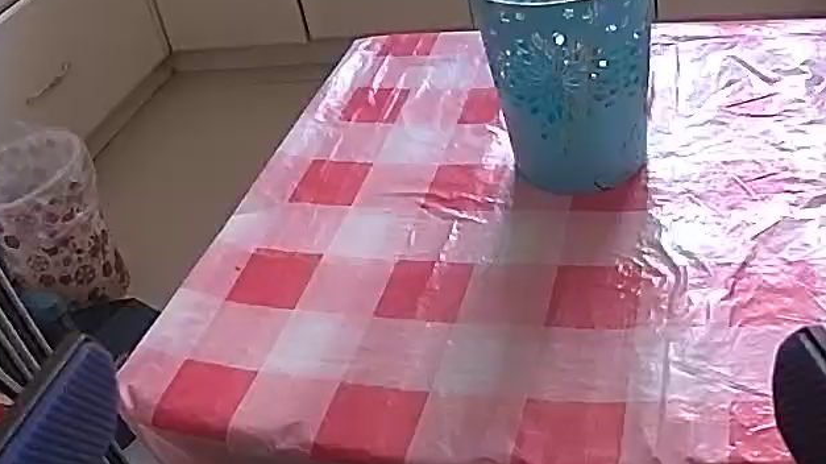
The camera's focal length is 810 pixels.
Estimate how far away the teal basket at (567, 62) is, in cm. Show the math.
Real span ≈ 10.5 cm
Edge pixels: (492, 72), (648, 58)
Span in the image = √((648 - 492)² + (72 - 58)²) = 157 px
Distance from the camera = focal length · real span / span in the image = 810 · 10.5 / 157 = 54.2 cm
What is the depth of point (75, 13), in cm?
152.7
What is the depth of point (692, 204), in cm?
54.2
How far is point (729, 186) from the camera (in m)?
0.548
